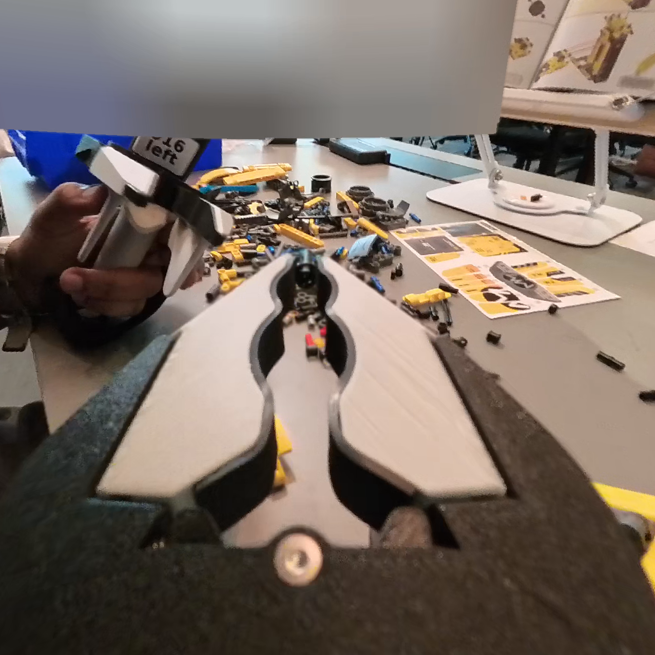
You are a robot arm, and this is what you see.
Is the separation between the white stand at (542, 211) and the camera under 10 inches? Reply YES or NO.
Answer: NO
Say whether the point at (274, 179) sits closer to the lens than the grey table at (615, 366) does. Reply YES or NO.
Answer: NO
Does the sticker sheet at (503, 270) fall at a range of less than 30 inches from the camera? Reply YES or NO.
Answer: YES
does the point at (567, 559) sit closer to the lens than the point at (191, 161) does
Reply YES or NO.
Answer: YES
